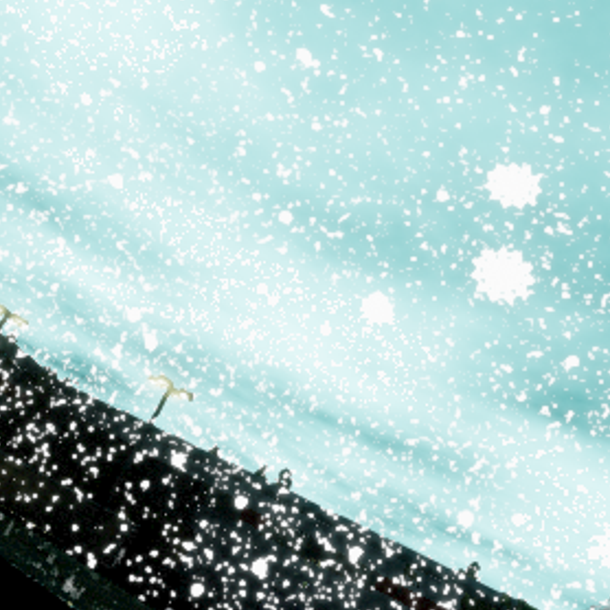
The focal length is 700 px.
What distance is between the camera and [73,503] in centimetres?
4111

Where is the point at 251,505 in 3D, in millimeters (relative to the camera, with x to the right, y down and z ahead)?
(-4319, 15098, 55143)

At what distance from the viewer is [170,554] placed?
144ft

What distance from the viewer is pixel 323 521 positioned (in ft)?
176

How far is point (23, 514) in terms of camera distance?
41249mm

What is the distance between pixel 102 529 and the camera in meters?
40.2

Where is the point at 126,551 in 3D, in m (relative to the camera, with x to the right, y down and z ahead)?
(-10.58, 14.20, 41.95)

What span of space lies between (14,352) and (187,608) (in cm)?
2350

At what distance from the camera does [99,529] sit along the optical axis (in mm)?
40231

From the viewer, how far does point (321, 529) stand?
53.7m

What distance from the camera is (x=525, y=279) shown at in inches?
54.5

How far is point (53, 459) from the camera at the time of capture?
4750cm

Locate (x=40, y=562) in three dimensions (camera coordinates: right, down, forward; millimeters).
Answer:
(-1603, 1529, 4301)
